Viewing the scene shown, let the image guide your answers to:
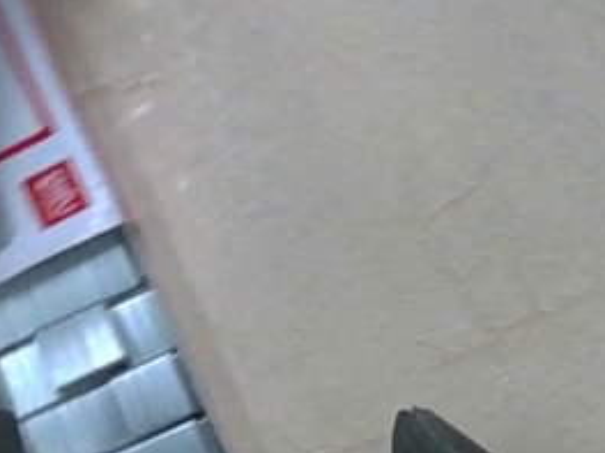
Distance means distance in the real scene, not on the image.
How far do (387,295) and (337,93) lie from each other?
4.1 centimetres

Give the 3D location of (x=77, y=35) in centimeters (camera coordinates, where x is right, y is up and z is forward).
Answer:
(-4.5, 3.8, 20.1)

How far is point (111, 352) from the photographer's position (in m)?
0.19

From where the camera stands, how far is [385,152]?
7.87 inches

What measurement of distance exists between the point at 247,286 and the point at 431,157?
4.4 cm

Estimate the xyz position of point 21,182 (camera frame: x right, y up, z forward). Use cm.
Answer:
(-5.2, 0.8, 18.2)

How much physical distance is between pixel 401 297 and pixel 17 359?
0.08 m

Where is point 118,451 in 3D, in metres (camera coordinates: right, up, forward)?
(-0.036, -0.044, 0.189)

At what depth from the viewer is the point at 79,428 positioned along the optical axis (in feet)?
0.62

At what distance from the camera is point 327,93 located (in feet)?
0.66

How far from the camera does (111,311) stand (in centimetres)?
19.3

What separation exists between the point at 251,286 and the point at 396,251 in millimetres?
29

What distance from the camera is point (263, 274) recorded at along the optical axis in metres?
0.20

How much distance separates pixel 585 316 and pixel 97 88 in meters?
0.10

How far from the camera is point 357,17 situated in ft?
0.67

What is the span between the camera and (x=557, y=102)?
0.20 metres

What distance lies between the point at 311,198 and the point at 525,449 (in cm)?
6.4

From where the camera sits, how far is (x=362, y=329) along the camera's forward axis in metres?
0.20
